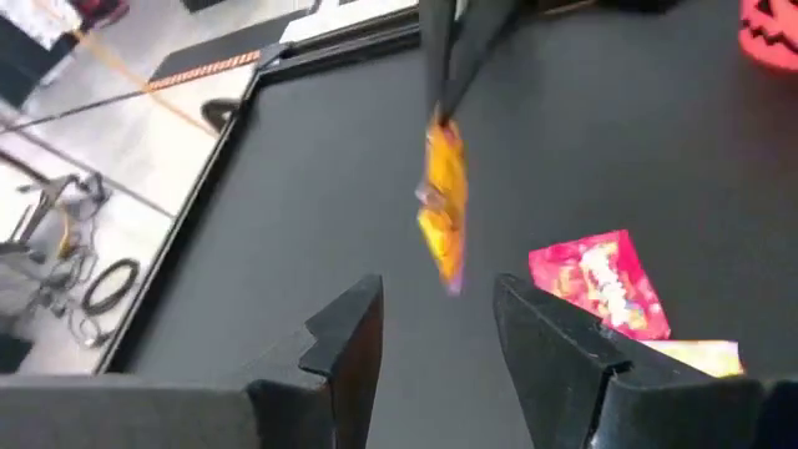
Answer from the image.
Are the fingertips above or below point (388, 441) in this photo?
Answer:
above
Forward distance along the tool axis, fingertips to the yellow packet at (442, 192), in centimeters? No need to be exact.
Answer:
7 cm
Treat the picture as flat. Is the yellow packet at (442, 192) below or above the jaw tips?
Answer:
above
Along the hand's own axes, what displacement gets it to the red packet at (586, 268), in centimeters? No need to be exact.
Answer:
right by 12 cm; down by 7 cm; forward by 17 cm
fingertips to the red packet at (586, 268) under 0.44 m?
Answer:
yes
